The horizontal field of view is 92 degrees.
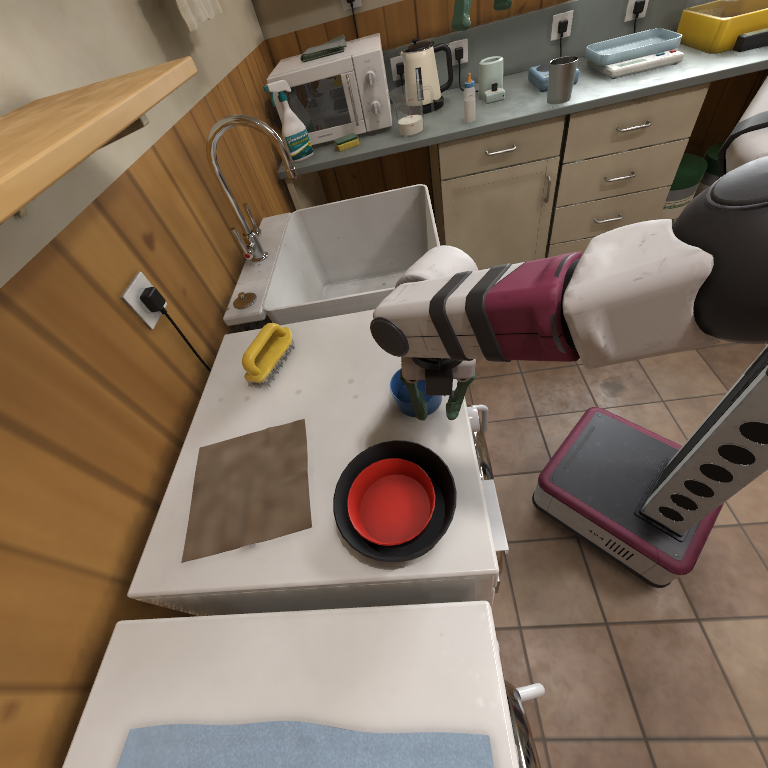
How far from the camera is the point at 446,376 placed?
0.42 meters

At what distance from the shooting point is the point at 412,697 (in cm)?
43.5

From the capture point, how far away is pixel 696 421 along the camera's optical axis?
143.7 centimetres

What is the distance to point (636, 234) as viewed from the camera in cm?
20.1

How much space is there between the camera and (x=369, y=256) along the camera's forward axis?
1447 mm

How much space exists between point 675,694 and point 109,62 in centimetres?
199.6

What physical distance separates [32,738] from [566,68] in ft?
6.90

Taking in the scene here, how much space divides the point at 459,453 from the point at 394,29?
2.01 metres

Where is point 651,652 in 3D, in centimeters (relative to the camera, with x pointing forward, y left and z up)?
(104.8, -75.7, -76.0)

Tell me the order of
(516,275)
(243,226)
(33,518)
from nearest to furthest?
(516,275) < (33,518) < (243,226)

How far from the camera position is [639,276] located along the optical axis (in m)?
0.18

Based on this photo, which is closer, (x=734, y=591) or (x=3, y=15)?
(x=3, y=15)

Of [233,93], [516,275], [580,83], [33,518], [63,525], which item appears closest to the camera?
[516,275]

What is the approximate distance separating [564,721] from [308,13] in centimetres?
273.1

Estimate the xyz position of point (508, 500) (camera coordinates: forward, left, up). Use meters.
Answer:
(1.388, -0.467, -0.437)

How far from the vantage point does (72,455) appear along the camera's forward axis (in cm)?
55.8

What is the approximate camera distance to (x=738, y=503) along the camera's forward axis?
1236 millimetres

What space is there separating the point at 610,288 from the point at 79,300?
745 mm

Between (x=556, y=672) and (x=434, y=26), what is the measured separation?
2.52 m

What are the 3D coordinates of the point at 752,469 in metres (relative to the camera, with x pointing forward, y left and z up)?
(0.715, -0.712, -0.165)

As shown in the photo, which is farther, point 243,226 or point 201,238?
point 243,226

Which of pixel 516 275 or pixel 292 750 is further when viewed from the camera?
pixel 292 750

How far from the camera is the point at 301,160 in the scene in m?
1.57
